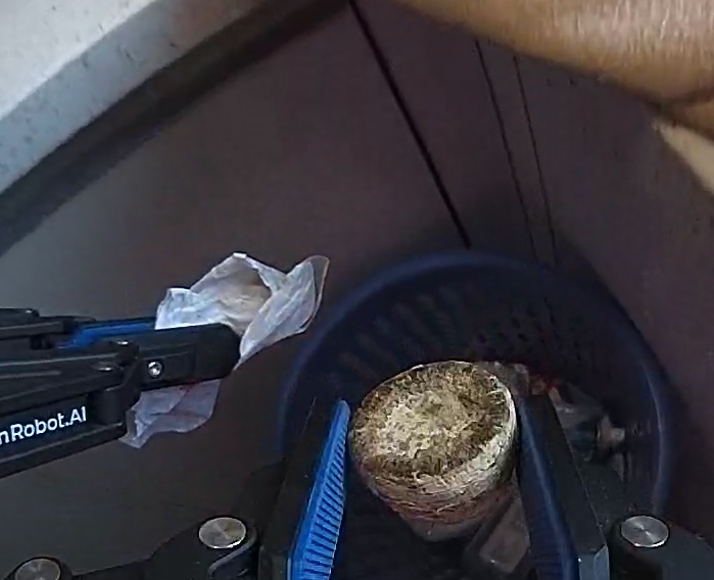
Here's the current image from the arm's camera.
In this photo, of the spot at (461,153) and the speckled countertop at (68,32), the more distant one is the spot at (461,153).
The wrapper at (240,297) appears at a camera distance of 22 cm.
Measured from the camera, the spot at (384,39) is 29 cm away.
